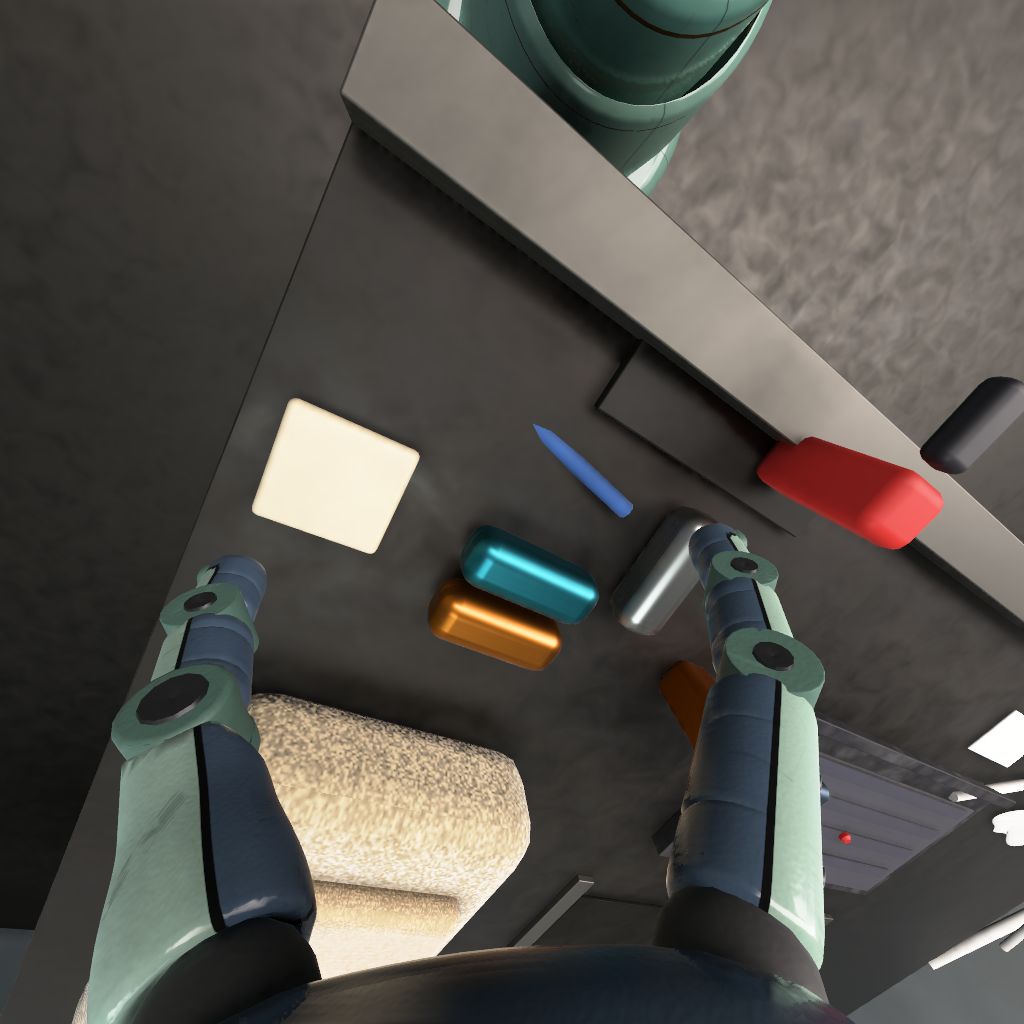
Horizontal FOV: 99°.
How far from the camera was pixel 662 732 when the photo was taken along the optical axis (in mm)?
552

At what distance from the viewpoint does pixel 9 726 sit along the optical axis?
1.24 meters

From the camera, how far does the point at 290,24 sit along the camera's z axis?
748 mm

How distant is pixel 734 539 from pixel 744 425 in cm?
33.6

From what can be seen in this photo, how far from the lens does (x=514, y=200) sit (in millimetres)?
254

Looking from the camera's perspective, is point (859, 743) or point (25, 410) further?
point (25, 410)

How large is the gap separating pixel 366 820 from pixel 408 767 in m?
0.05

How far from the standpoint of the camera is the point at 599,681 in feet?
1.62

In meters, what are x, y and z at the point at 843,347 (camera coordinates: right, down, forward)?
(0.892, -0.443, 1.171)

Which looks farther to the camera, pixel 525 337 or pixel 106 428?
pixel 106 428

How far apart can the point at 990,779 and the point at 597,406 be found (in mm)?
1032

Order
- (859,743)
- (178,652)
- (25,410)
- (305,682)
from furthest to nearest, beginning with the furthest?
(25,410) > (859,743) > (305,682) > (178,652)

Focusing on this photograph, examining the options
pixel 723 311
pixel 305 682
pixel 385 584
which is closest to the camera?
pixel 723 311

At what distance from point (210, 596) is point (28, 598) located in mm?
1560

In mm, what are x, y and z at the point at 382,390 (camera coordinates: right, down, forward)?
(-96, -91, 324)

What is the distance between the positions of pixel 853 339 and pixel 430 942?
1516 millimetres

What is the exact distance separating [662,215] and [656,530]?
25.5cm

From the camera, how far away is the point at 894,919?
974mm

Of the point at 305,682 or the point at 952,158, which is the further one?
the point at 952,158

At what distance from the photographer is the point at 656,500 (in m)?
0.41

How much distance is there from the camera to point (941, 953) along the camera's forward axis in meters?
1.14

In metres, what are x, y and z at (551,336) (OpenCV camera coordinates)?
(0.030, -0.132, 0.328)

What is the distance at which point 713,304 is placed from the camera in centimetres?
29.8
